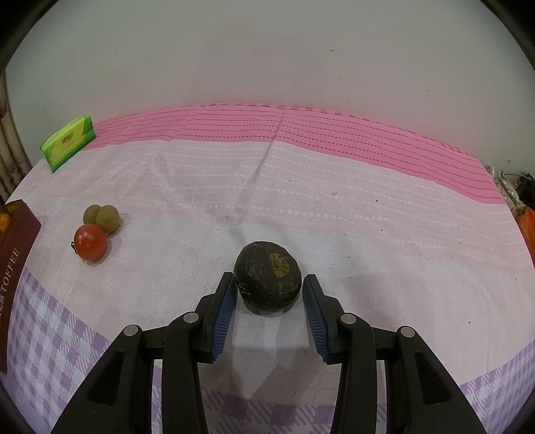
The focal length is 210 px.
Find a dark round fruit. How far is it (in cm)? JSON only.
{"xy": [268, 266], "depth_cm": 10.4}
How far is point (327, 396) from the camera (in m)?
0.081
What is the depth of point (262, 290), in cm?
9.9
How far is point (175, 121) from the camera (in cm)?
29.6
